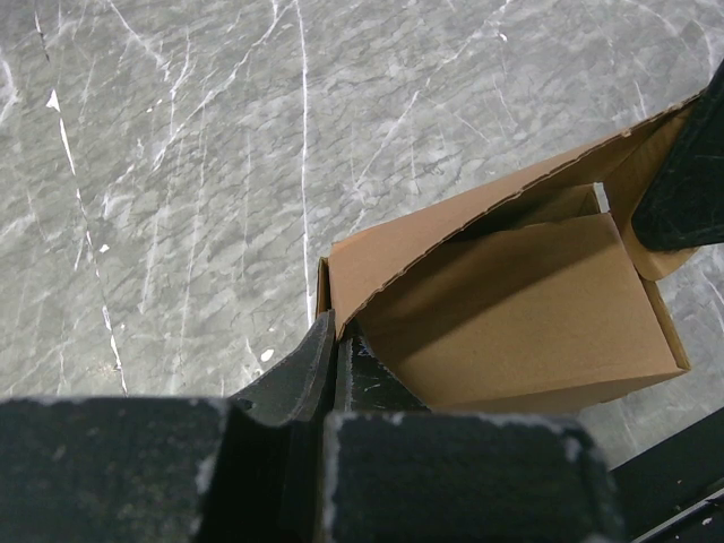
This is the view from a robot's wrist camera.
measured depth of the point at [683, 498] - 0.210 m
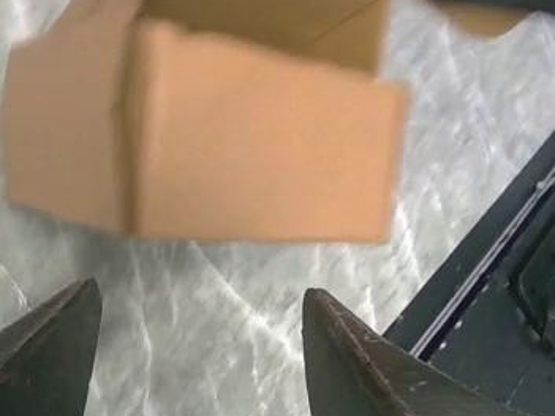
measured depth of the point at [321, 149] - 0.203 m
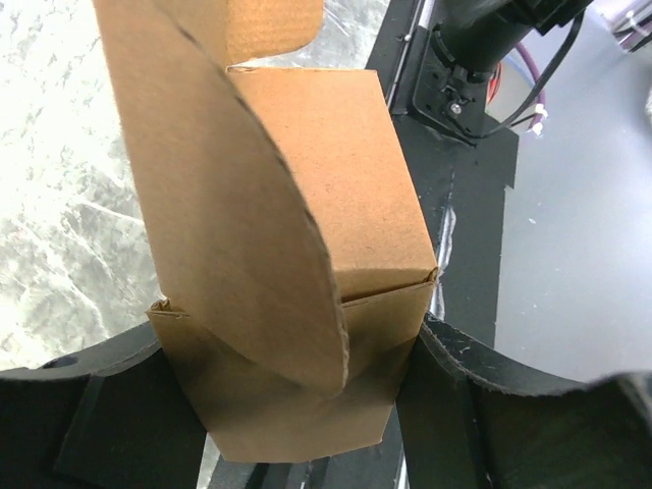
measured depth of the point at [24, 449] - 0.053 m
